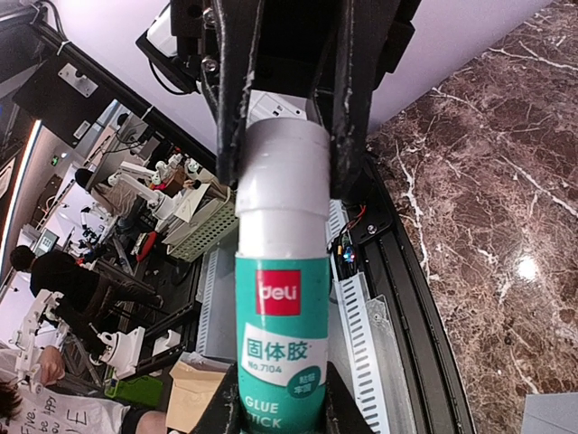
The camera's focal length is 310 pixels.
Distance of point (318, 175) from the lens (millimeters)?
Answer: 70
For this image, is the camera closer to point (111, 307) or not, when compared with point (23, 158)? Answer yes or no.
Answer: yes
farther from camera: point (470, 363) than point (270, 53)? Answer yes or no.
Answer: yes
depth from camera for point (258, 29)
Report lengths in millimeters.
Answer: 68
